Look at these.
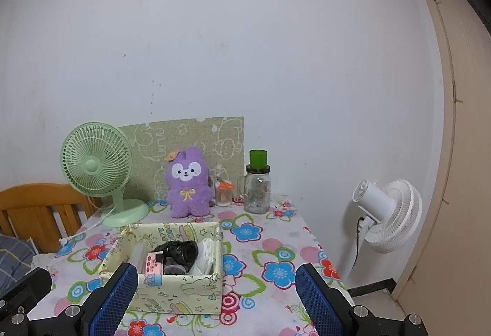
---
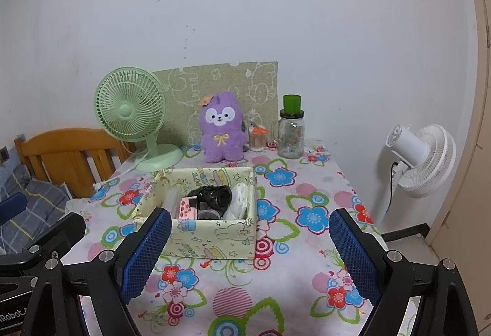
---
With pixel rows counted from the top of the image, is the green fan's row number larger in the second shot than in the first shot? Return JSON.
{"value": "no"}

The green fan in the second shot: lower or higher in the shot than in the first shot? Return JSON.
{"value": "higher"}

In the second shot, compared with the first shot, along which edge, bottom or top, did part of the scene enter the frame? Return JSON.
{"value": "bottom"}

